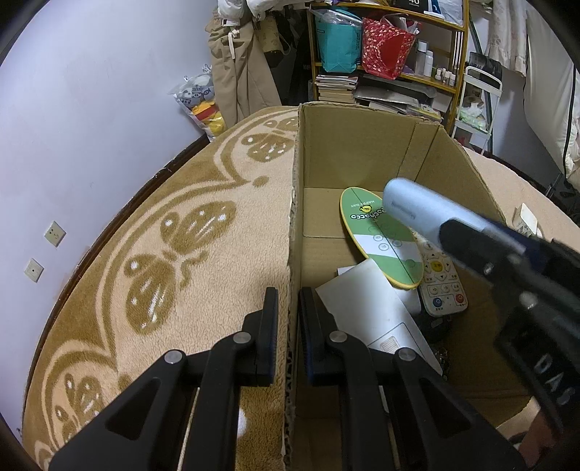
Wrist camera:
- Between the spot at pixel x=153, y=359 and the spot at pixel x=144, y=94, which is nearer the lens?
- The spot at pixel x=153, y=359.
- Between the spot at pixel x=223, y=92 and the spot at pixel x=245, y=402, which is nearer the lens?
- The spot at pixel x=245, y=402.
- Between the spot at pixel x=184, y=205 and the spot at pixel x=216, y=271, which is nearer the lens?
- The spot at pixel x=216, y=271.
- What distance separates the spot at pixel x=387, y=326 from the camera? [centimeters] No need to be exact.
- ~13 cm.
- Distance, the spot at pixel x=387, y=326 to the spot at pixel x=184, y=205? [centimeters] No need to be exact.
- ~29 cm.
